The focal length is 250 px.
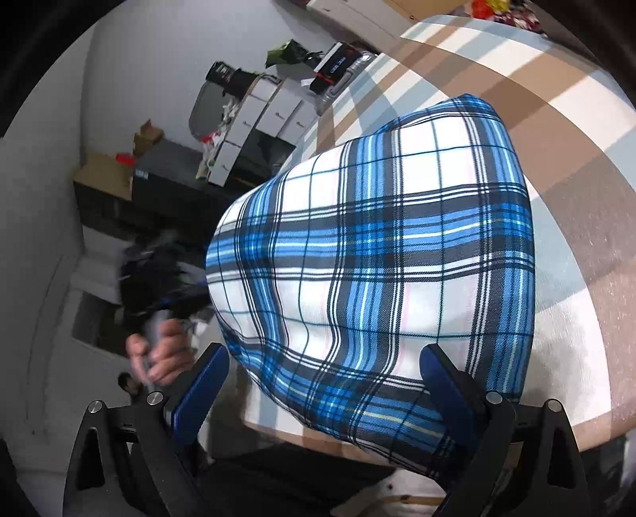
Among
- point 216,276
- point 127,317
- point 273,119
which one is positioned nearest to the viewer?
point 127,317

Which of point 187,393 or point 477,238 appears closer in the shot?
point 187,393

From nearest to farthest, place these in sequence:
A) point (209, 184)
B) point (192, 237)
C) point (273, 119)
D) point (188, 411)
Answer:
point (188, 411)
point (273, 119)
point (209, 184)
point (192, 237)

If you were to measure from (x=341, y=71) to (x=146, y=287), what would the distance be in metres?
1.308

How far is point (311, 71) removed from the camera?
1303mm

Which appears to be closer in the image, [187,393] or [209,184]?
[187,393]

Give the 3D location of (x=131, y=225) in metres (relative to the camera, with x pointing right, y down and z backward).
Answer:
(-2.195, -0.563, -2.102)

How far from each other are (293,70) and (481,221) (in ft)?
6.259

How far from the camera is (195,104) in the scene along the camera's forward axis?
1.494 m

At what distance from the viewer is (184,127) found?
5.559 feet

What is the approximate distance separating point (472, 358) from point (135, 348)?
10.36 inches

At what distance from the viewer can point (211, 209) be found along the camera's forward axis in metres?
1.958

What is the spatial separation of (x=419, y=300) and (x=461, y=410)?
0.073 m

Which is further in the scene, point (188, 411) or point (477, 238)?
point (477, 238)

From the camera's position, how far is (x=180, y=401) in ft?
0.199

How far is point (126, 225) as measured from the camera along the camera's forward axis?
2080 mm

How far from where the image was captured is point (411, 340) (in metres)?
0.129

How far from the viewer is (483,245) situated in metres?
0.108

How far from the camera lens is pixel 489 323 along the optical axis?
0.099m

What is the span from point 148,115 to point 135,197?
32.03 inches

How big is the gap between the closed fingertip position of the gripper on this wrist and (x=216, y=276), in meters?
0.162

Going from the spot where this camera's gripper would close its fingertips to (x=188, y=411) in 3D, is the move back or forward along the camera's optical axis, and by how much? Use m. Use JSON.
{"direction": "back", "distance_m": 0.068}

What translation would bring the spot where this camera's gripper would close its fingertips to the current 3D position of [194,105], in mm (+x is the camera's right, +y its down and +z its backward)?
(-1115, -1495, -1367)

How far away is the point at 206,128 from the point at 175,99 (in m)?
0.446

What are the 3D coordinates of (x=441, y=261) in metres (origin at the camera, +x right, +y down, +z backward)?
(0.064, -0.007, -0.122)

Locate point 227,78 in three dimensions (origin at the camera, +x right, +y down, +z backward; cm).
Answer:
(-62.4, -126.7, -109.9)

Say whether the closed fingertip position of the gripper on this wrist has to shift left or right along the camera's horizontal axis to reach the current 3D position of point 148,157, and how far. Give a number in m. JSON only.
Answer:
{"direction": "left", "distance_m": 1.533}
